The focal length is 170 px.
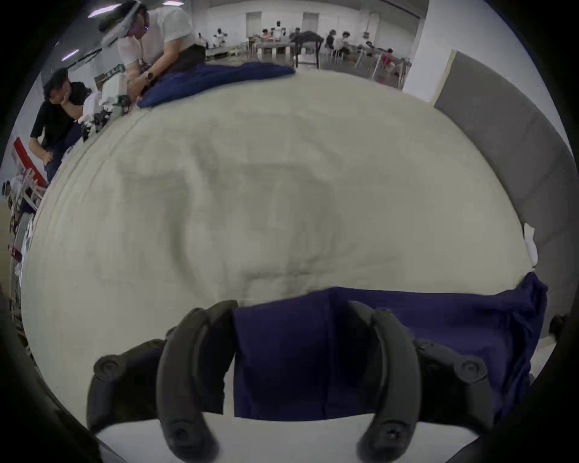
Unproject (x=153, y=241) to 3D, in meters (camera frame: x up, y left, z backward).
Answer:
(-0.008, 0.117, -0.118)

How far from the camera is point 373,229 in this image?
5.30 inches

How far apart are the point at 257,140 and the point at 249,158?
0.034 metres

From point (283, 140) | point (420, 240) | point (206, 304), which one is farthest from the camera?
point (283, 140)

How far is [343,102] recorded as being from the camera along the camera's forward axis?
264 millimetres

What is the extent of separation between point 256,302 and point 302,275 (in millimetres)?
36

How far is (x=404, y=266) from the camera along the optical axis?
12.1 centimetres

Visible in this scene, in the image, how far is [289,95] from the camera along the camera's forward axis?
262 mm

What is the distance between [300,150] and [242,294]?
0.155 m

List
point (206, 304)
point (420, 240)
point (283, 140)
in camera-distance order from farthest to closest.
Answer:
point (283, 140) > point (420, 240) > point (206, 304)

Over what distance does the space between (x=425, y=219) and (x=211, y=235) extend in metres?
0.207

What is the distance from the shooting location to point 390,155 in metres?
0.189

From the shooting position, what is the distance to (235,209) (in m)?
0.136

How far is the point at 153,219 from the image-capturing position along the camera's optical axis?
0.127m

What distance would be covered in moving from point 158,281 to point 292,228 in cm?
11.4

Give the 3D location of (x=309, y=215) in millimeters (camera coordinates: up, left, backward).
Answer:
(14, -16, -137)

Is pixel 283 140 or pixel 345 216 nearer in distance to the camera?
pixel 345 216

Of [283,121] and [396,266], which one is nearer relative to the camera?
[396,266]

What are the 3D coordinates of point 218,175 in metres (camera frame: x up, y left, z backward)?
(0.055, 0.069, -0.152)

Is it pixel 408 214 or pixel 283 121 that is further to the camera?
pixel 283 121

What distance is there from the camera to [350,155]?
7.01 inches

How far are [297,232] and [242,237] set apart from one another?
4.1cm

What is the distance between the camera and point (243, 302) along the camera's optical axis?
0.104 m
